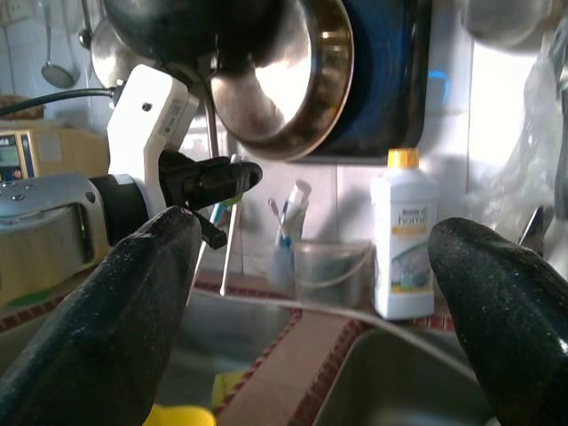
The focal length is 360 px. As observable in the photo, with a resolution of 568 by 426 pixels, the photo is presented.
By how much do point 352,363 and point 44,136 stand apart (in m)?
0.642

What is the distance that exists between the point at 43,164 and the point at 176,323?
69.9cm

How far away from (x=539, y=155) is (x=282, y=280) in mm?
381

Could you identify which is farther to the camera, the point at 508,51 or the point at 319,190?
the point at 319,190

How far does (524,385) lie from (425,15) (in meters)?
0.516

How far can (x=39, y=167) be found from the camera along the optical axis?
2.071 feet

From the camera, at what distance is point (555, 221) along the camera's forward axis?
0.395 meters

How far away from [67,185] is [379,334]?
0.415 meters

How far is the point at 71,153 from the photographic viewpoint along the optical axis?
685 millimetres

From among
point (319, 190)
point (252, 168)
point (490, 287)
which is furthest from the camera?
point (319, 190)

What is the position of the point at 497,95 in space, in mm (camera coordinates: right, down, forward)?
(281, -146, 475)

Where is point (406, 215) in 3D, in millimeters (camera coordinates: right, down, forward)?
(153, 13, 457)

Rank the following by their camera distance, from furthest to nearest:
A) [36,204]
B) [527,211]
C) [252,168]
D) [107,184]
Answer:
[527,211]
[252,168]
[107,184]
[36,204]

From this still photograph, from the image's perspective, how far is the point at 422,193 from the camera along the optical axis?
0.454 m

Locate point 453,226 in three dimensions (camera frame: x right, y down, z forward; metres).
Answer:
(0.044, 0.006, 0.093)

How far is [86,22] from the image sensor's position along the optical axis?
75.2 cm

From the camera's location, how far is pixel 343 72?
478 mm

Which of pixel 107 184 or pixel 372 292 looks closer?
pixel 107 184

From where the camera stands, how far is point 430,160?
522mm

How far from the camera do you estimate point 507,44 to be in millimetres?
435

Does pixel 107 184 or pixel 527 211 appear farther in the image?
pixel 527 211

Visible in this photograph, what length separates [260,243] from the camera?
2.182 ft

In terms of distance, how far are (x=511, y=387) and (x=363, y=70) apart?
477 mm
